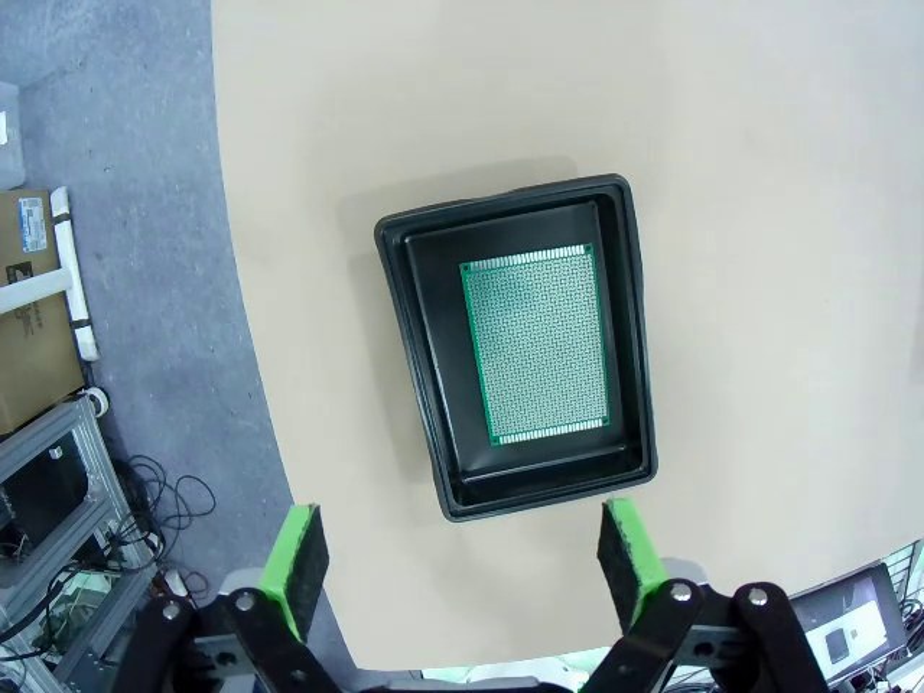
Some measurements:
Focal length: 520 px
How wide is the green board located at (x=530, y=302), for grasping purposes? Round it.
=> roughly 8 centimeters
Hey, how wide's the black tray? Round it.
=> I'd put it at 13 centimeters.
